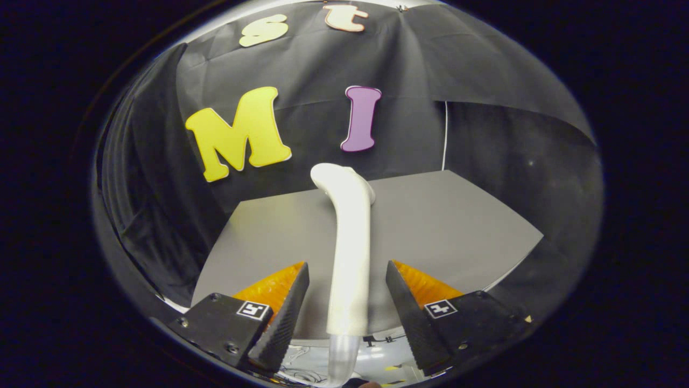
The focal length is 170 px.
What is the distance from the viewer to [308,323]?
0.341 feet

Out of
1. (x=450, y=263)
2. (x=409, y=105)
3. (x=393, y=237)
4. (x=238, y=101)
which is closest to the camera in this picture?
(x=450, y=263)

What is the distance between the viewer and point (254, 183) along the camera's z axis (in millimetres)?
545

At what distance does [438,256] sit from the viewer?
0.164 metres

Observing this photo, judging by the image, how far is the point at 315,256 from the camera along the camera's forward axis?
0.181 m

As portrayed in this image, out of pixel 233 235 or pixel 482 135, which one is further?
pixel 482 135

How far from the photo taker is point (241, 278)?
0.474 feet

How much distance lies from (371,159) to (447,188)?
442 mm

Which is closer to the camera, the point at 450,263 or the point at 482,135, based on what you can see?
the point at 450,263

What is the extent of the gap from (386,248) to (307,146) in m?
0.511

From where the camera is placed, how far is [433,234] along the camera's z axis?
19.9 cm

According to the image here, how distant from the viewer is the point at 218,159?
0.444 meters

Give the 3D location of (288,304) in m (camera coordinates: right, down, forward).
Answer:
(-0.036, 0.074, 0.079)

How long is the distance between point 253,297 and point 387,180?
335mm

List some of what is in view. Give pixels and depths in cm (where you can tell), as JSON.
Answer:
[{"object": "grey table", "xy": [457, 226], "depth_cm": 20.5}, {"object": "garment steamer", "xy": [350, 253]}]

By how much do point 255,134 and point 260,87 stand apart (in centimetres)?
19.4

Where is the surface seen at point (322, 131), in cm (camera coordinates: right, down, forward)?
(-9.6, -26.8, 57.8)

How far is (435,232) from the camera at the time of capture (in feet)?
0.661
